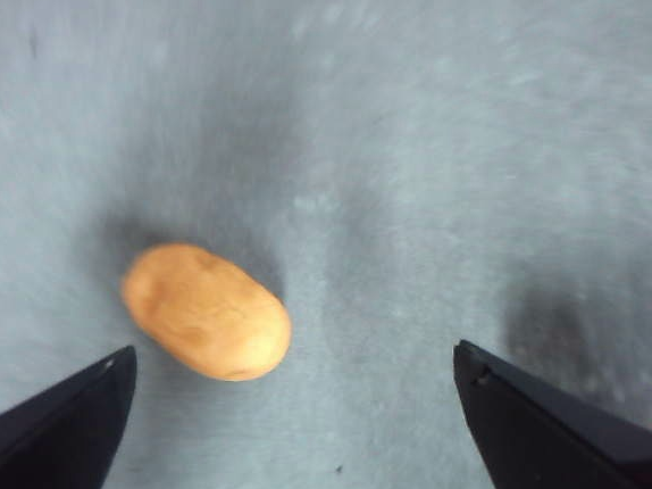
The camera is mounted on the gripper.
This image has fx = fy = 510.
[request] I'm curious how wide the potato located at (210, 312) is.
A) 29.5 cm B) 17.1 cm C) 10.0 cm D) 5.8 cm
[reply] D
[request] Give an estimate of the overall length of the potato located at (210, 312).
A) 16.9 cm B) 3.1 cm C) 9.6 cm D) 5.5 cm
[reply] C
